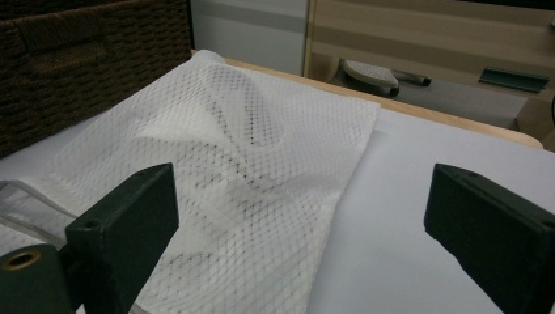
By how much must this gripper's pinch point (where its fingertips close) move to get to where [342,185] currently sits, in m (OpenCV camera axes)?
(0.053, 0.020, 0.157)

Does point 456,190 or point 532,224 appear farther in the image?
point 456,190

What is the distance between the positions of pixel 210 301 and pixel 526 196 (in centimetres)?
30.3

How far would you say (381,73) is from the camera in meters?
1.802

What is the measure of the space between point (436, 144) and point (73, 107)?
431mm

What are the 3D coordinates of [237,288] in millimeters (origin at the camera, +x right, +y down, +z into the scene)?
(-24, 81, 175)

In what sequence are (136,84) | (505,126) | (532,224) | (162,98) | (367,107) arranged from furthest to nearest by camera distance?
(505,126) → (136,84) → (367,107) → (162,98) → (532,224)

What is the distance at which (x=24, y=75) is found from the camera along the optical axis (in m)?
0.281

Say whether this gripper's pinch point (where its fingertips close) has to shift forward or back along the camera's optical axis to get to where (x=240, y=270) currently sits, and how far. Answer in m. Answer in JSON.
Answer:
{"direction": "forward", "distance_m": 0.070}

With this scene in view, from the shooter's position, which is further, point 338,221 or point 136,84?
point 136,84

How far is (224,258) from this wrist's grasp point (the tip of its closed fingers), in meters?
0.109

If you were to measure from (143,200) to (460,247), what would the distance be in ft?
0.296

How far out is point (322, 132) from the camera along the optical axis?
342mm

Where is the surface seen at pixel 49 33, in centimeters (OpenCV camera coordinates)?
(-23.2, -12.6, 28.8)

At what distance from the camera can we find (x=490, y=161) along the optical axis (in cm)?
31.5

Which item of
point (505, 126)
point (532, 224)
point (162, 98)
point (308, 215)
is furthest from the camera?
point (505, 126)

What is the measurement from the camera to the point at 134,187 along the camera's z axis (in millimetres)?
77

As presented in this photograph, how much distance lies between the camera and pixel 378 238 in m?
0.228

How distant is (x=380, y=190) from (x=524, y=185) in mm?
152

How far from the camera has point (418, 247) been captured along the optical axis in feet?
0.727

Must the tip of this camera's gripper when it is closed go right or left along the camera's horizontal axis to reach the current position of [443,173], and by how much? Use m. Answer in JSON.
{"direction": "right", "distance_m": 0.043}

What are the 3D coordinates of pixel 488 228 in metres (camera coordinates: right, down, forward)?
(0.054, 0.018, 0.072)

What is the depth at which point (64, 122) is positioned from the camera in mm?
328

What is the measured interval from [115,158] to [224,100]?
107mm

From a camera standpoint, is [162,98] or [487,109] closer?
[162,98]

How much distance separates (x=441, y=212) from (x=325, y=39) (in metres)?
1.453

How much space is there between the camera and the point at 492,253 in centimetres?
7.1
